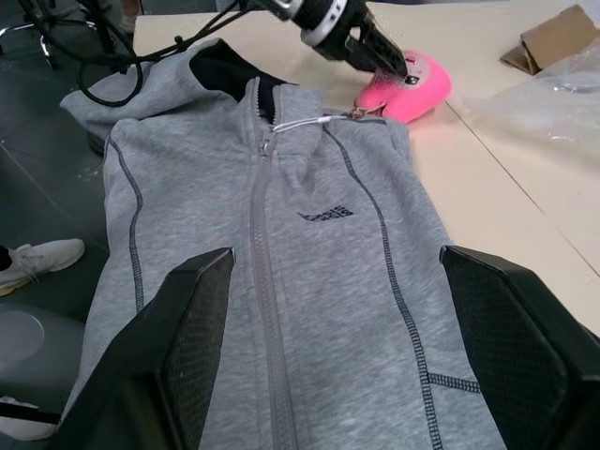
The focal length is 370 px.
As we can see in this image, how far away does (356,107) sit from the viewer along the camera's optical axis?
41.0 centimetres

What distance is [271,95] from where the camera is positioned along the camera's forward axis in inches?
14.02

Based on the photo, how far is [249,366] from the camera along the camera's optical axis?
21.5cm

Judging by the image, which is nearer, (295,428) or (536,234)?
(295,428)

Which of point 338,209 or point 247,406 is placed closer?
point 247,406

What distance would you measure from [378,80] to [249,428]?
1.198ft

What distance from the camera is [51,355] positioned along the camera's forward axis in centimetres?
38.7

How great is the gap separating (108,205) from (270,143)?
0.152 meters

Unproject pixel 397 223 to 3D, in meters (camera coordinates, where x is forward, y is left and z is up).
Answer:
(0.284, -0.078, 0.001)

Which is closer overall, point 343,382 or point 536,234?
point 343,382

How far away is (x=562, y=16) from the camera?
21.42 inches

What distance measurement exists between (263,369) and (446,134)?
0.323 meters

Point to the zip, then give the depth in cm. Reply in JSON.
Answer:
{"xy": [264, 245], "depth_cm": 26.8}

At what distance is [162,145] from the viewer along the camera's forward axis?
0.332m

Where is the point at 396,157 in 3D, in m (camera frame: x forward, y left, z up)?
(0.322, -0.087, 0.059)

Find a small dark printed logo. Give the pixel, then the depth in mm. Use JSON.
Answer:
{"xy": [324, 215], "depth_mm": 290}

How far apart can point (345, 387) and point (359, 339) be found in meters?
0.032

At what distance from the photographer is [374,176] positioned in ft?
1.028

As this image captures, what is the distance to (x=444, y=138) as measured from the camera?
1.314ft
